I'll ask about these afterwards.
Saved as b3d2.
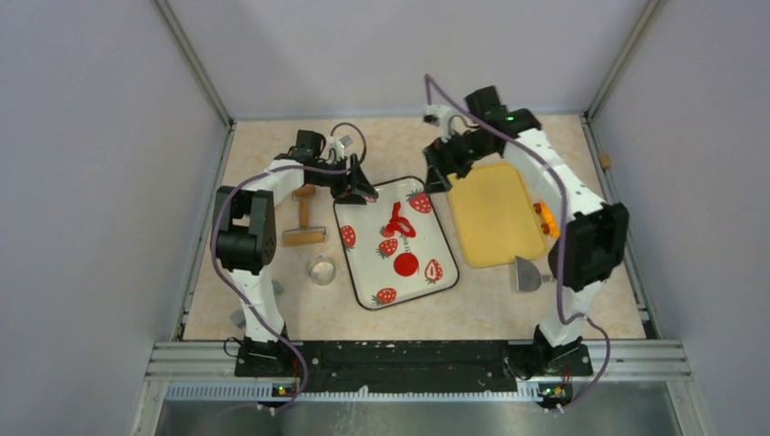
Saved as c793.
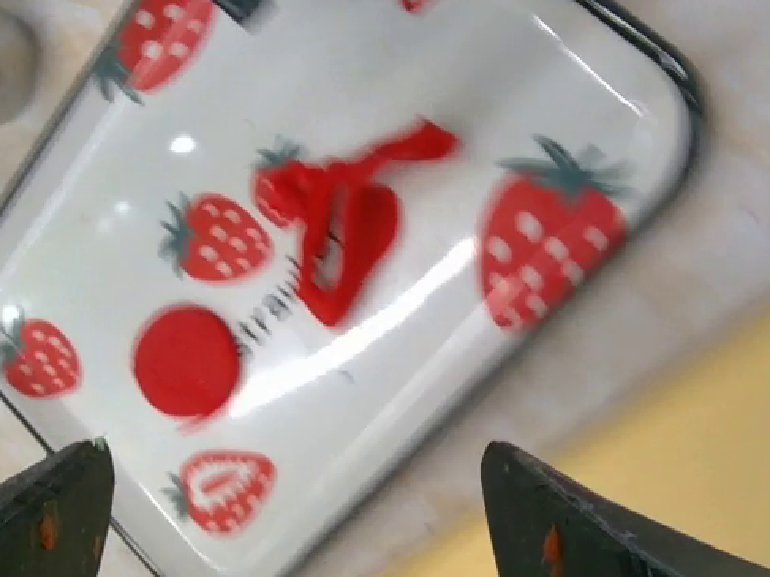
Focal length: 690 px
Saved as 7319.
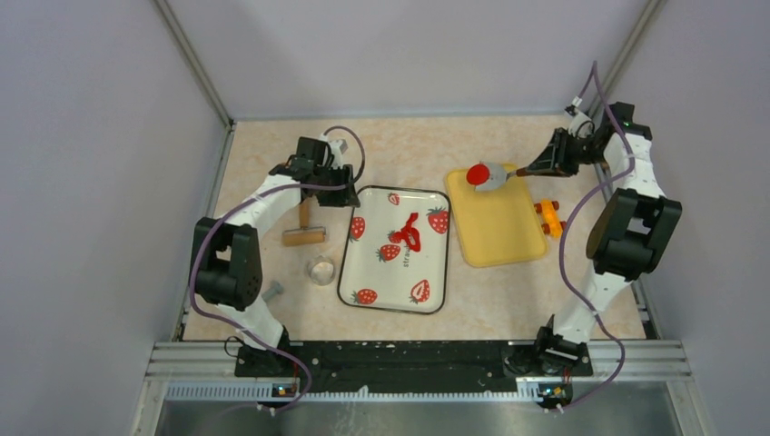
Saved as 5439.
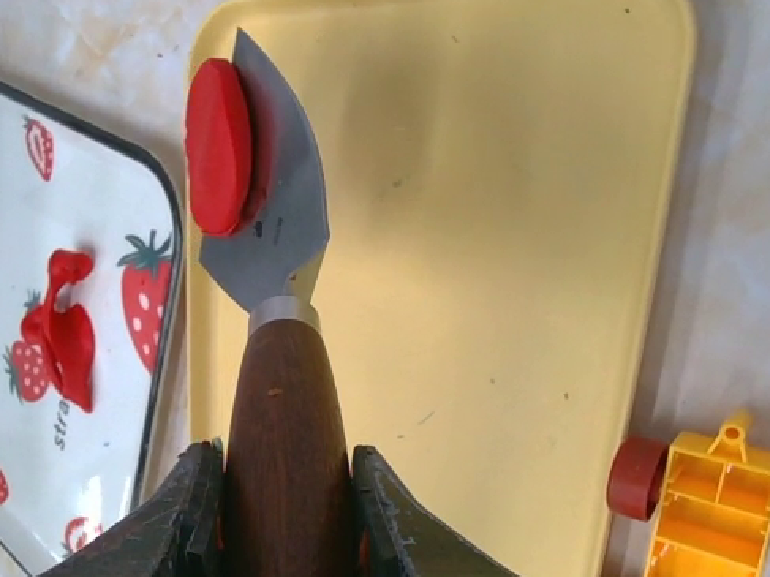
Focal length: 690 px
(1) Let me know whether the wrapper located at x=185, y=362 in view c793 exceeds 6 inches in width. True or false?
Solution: false
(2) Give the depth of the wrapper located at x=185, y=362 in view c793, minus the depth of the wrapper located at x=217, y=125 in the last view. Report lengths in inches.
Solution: 5.9
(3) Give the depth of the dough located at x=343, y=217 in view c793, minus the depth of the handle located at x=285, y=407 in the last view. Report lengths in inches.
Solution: 7.4
